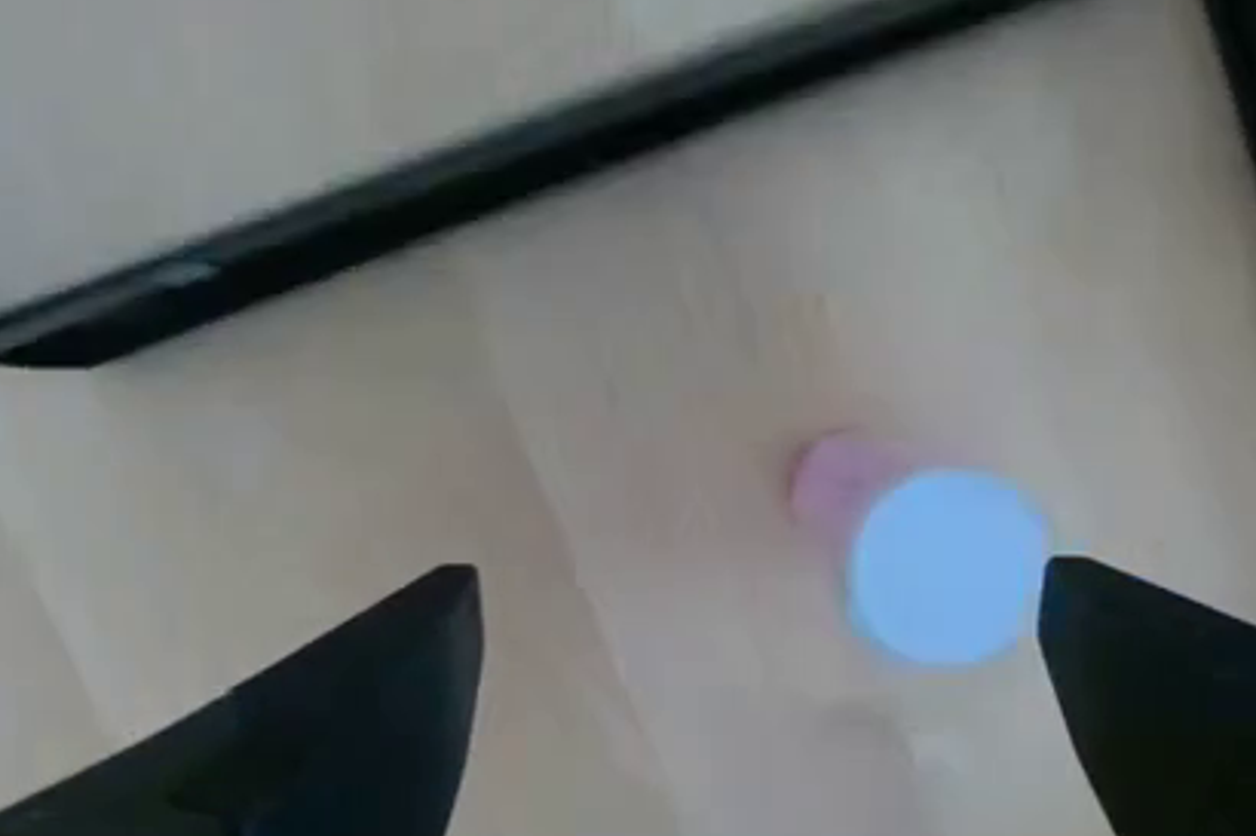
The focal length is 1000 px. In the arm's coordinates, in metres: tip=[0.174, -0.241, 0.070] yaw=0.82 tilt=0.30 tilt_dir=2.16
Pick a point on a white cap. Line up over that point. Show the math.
White cap: at (926, 552)
Spot straight below the gripper: (699, 517)
Error right in the picture ≈ 0.023 m
Error up in the picture ≈ 0.004 m
Picture right, in the arm's axes = (cos(yaw), sin(yaw)) = (cos(0.82), sin(0.82)) = (0.682, 0.731)
Picture up, in the arm's axes = (-sin(yaw), cos(yaw)) = (-0.731, 0.682)
Move = error right × picture right + error up × picture up = 0.023 × (0.682, 0.731) + 0.004 × (-0.731, 0.682) = (0.013, 0.020) m
New position = tip + move = (0.174, -0.241) + (0.013, 0.020) = (0.187, -0.221) m
Distance to move = √(0.013² + 0.020²) = 0.024 m
Lined up before the move (within 0.02 m)? 0.024 ≥ 0.02, so no
